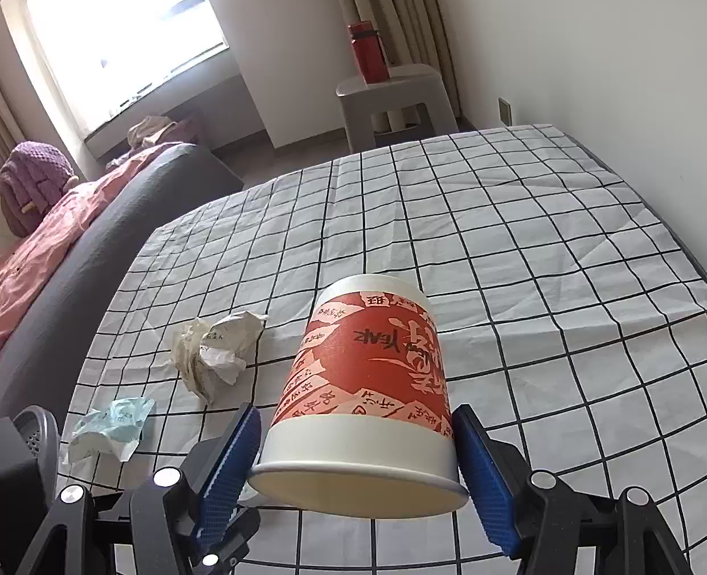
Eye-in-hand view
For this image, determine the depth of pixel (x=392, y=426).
8.6 cm or so.
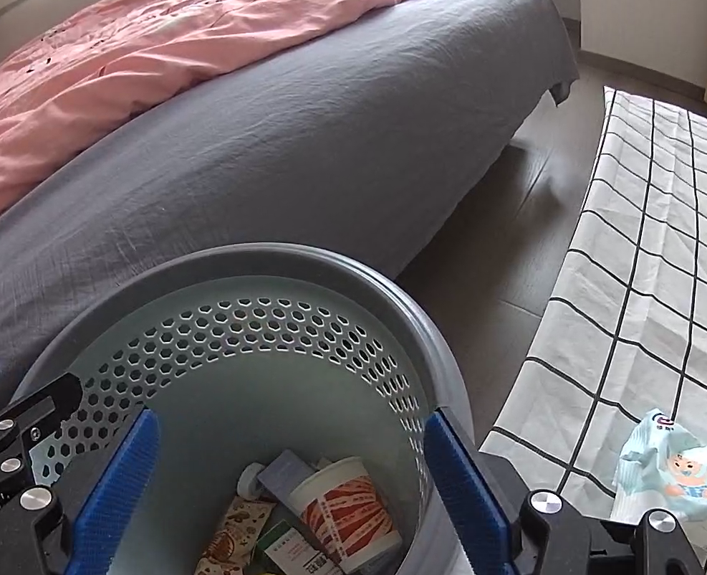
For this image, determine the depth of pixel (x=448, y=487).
9.6 cm or so.
